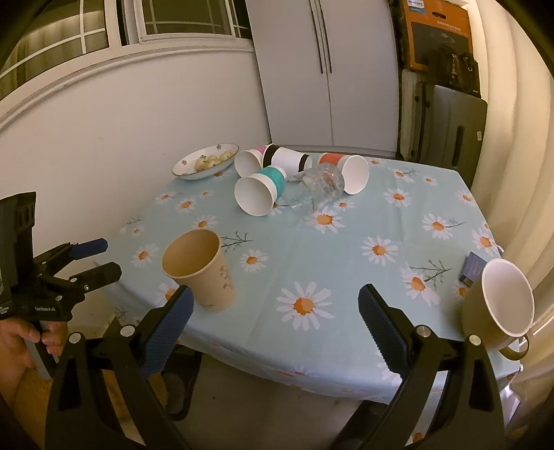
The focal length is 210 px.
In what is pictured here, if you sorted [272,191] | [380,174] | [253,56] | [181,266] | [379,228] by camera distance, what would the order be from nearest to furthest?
1. [181,266]
2. [379,228]
3. [272,191]
4. [380,174]
5. [253,56]

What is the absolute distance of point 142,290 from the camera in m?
0.279

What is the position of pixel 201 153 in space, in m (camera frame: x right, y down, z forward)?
(-0.237, -0.247, 0.630)

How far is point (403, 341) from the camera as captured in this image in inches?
2.41

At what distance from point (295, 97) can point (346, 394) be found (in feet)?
5.343

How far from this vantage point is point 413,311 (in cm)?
19.3

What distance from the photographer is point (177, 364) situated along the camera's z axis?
50.3 cm

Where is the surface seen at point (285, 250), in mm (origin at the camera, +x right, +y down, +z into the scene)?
(16, 28, 301)

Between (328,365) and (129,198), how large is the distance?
827 millimetres

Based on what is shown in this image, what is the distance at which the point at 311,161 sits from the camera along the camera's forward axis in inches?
15.94

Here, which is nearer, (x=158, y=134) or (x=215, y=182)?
(x=215, y=182)

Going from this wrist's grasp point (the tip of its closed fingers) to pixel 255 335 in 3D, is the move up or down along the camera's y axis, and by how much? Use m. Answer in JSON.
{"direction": "down", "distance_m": 0.079}

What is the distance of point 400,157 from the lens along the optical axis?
1.279m

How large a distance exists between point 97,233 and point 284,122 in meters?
1.447

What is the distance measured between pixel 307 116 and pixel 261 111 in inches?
14.52

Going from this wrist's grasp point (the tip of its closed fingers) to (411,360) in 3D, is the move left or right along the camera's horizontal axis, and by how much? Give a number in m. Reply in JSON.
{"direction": "right", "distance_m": 0.049}

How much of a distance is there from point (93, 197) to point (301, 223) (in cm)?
69.6

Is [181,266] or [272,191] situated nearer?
[181,266]

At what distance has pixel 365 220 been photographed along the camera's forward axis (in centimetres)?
31.8

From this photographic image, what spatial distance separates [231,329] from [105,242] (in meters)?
0.197

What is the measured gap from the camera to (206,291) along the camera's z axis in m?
0.206

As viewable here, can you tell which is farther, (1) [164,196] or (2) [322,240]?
(1) [164,196]

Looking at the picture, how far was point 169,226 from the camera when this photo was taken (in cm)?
39.4

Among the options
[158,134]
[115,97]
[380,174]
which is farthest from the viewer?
[158,134]

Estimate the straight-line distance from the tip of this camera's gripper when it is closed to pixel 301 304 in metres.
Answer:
0.119

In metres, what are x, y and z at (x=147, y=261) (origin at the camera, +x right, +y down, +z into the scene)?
(-0.227, 0.056, 0.329)

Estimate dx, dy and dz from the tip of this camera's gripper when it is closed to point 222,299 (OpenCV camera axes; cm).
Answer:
(-6.1, 4.3, 9.9)
